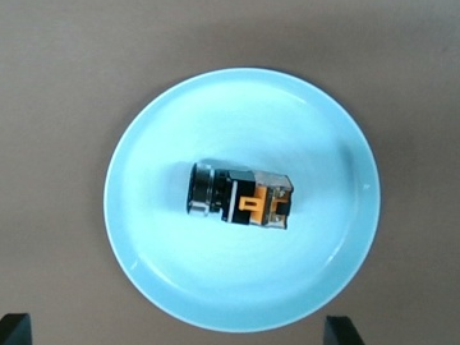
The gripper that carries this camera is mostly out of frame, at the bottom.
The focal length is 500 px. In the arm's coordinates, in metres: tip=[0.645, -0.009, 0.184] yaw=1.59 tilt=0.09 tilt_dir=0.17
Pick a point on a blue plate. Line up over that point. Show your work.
Blue plate: at (168, 263)
Going straight down, the gripper lands at: (189, 209)
Offset right in the image ≈ -0.017 m
Offset up in the image ≈ -0.049 m
Image right, in the arm's axes = (cos(yaw), sin(yaw)) = (cos(1.59), sin(1.59)) = (-0.019, 1.000)
Image up, in the arm's axes = (-sin(yaw), cos(yaw)) = (-1.000, -0.019)
Move = offset right × image right + offset up × image up = -0.017 × (-0.019, 1.000) + (-0.049) × (-1.000, -0.019) = (0.049, -0.016) m
Goal = tip + move = (0.645, -0.009) + (0.049, -0.016) = (0.694, -0.025) m
Length of the move = √(0.049² + (-0.016)²) = 0.052 m
Lined up already (within 0.02 m)? 0.052 ≥ 0.02, so no
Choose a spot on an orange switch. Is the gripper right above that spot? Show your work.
Orange switch: at (245, 202)
Going straight down, the gripper lands at: (189, 209)
Offset right in the image ≈ 0.036 m
Offset up in the image ≈ 0.005 m
Image right, in the arm's axes = (cos(yaw), sin(yaw)) = (cos(1.59), sin(1.59)) = (-0.019, 1.000)
Image up, in the arm's axes = (-sin(yaw), cos(yaw)) = (-1.000, -0.019)
Move = offset right × image right + offset up × image up = 0.036 × (-0.019, 1.000) + 0.005 × (-1.000, -0.019) = (-0.006, 0.036) m
Goal = tip + move = (0.645, -0.009) + (-0.006, 0.036) = (0.639, 0.027) m
Length of the move = √((-0.006)² + 0.036²) = 0.036 m
Lined up (within 0.02 m)? 0.036 ≥ 0.02, so no
